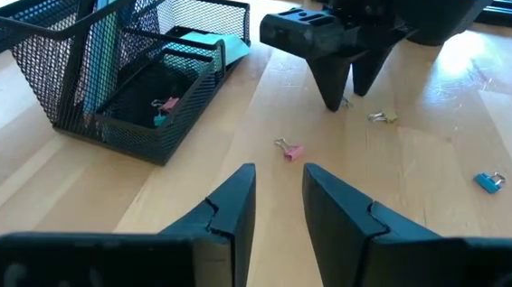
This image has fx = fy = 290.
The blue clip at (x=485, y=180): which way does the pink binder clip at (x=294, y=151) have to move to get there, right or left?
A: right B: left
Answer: A: right
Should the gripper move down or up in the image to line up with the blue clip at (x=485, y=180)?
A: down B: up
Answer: A: down
